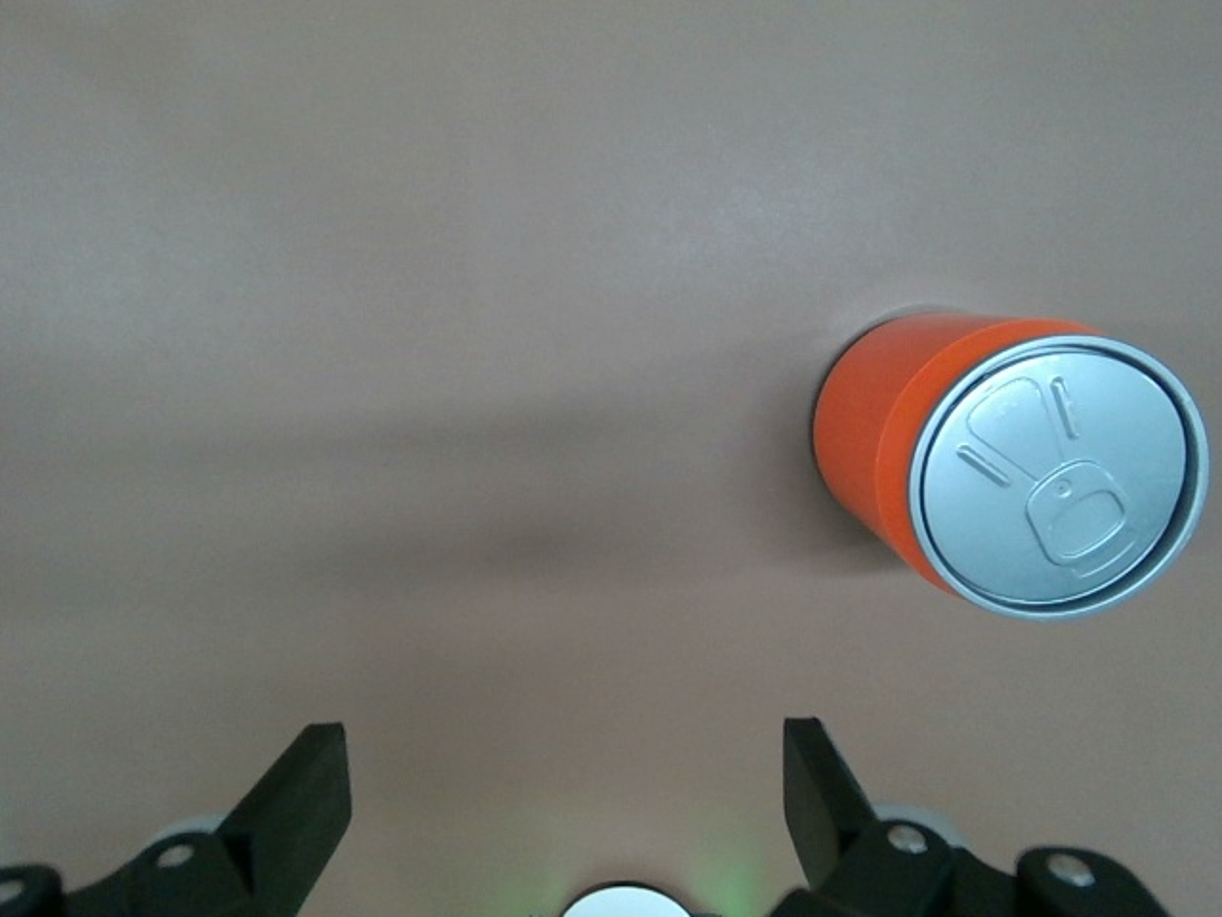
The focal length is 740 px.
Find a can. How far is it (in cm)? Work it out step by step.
Location: (1024, 457)
Edge pixels: (1000, 611), (1019, 318)
Apparent span = sqrt((1019 - 1000)^2 + (611 - 318)^2) = 294 px
Real span: about 17.2 cm
Distance from the camera = focal length * real span / apparent span = 740 * 17.2 / 294 = 43.3 cm
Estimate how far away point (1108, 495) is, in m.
0.414
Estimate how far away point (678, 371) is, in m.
0.610
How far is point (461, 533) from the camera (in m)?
0.646
